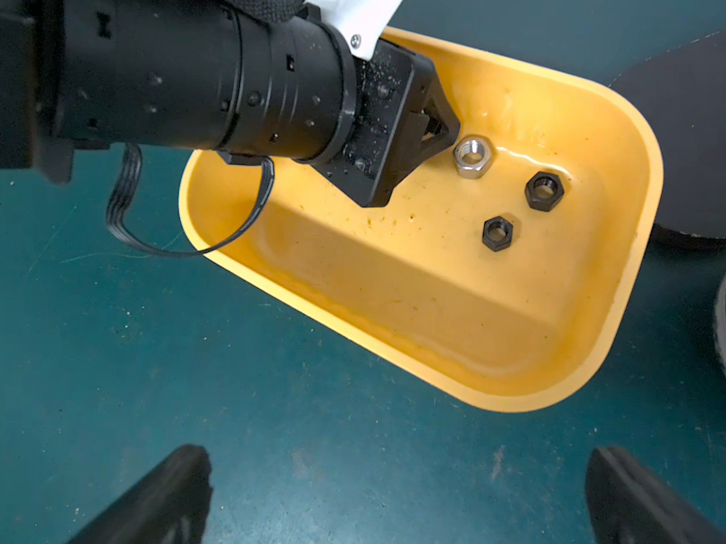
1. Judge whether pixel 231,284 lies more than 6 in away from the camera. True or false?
True.
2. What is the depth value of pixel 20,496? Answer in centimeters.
28.3
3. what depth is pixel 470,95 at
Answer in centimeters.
24.0
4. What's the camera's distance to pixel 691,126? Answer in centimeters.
22.2
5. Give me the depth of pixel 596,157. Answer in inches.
8.9
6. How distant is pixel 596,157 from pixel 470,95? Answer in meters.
0.084
